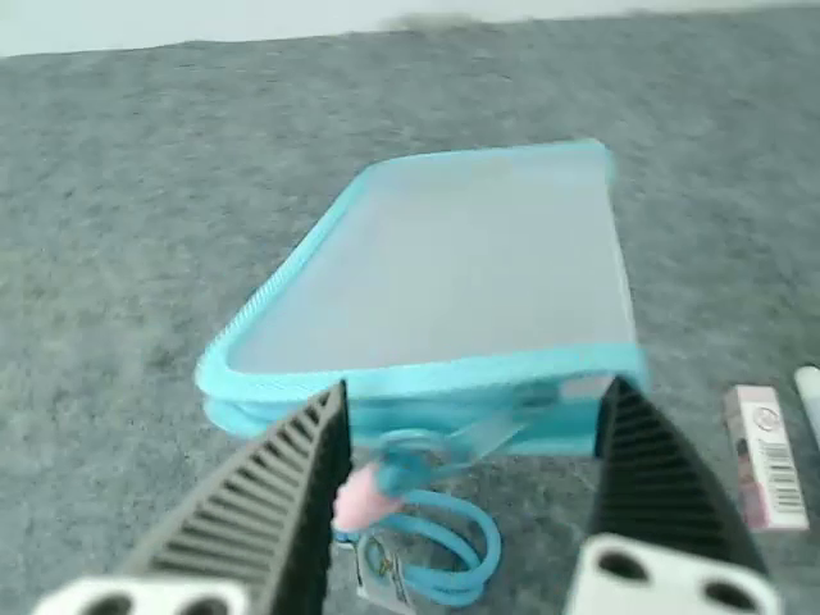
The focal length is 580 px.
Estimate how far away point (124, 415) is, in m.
0.248
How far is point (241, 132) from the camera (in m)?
0.313
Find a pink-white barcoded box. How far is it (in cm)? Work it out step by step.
Location: (764, 455)
Edges: (751, 386), (778, 531)
Size in pixels = sqrt((778 - 751)^2 + (531 - 386)^2) = 147 px
True size: about 5.7 cm
Distance = focal length * true size / size in pixels = 580 * 5.7 / 147 = 22.5 cm
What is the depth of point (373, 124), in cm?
31.1
